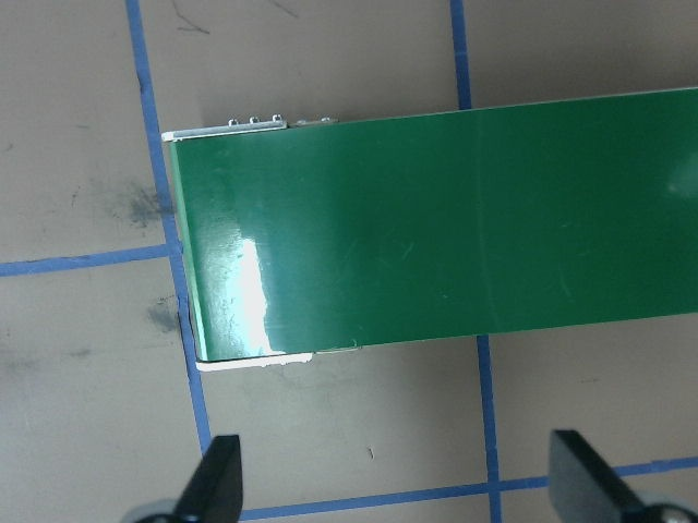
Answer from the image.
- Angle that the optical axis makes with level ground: 81 degrees
